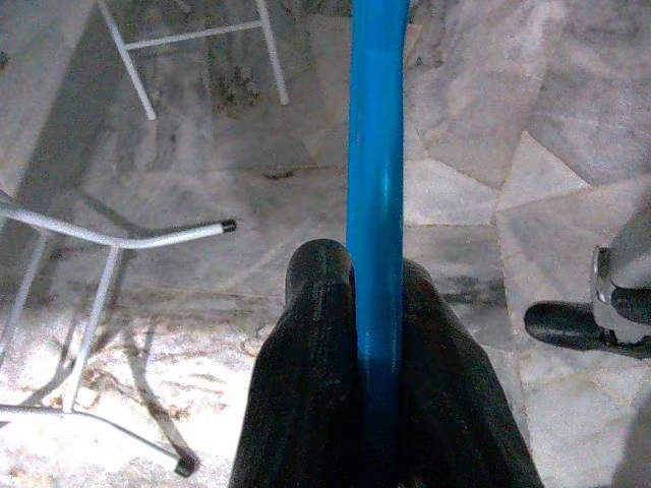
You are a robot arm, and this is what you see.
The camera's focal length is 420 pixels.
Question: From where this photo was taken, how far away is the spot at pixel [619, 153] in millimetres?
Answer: 763 millimetres.

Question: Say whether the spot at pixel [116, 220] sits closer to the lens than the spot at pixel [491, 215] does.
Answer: No.

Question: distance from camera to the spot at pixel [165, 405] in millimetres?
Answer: 798 millimetres.

